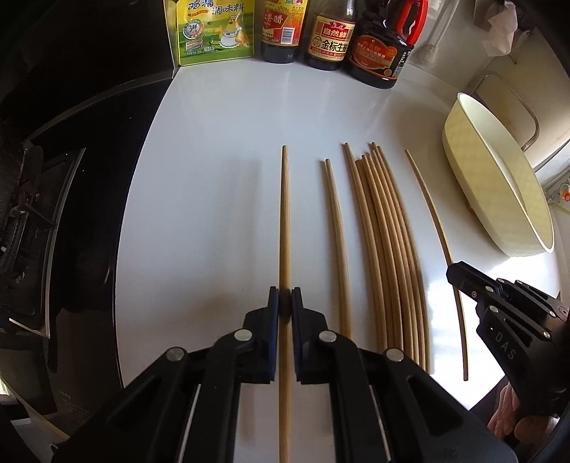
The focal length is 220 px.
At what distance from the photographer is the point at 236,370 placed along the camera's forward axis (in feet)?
0.187

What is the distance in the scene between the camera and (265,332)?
0.256 feet

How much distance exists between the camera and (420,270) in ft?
0.557

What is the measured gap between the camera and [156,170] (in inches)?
7.02

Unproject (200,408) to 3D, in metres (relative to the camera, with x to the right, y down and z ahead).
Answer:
(-0.021, 0.043, 0.039)

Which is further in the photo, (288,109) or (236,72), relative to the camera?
(236,72)

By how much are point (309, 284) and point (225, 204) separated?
0.092m

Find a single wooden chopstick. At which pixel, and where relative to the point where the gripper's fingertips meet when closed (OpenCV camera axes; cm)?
(284, 213), offset (0.0, -5.2, 2.5)

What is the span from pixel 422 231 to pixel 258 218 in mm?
163

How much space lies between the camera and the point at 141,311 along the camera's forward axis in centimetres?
13.7

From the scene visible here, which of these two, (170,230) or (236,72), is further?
(236,72)

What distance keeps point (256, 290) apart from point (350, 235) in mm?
89

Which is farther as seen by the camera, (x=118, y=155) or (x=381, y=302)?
(x=118, y=155)

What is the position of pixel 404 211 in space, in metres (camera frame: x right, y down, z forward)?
(0.118, -0.026, 0.191)

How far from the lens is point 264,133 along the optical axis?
0.206 m

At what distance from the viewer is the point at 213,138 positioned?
19.8cm

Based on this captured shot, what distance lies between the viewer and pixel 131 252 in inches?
5.92

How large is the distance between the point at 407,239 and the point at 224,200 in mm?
166
